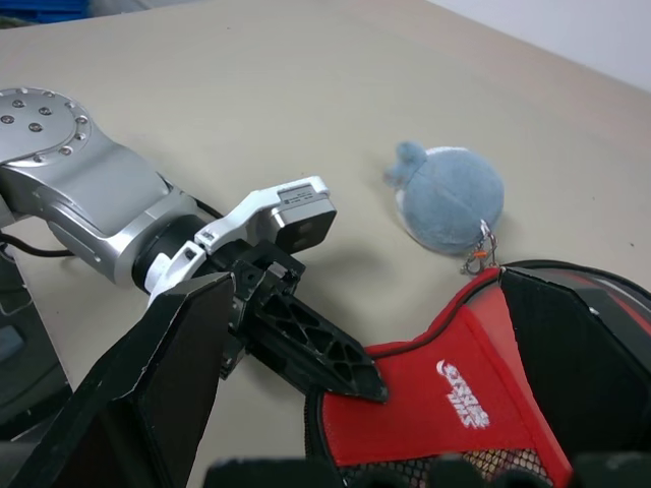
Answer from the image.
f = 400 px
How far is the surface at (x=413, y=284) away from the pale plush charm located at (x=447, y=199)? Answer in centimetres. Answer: 6.2
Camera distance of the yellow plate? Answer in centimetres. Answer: not in the image
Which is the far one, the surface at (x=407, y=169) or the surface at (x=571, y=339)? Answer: surface at (x=407, y=169)
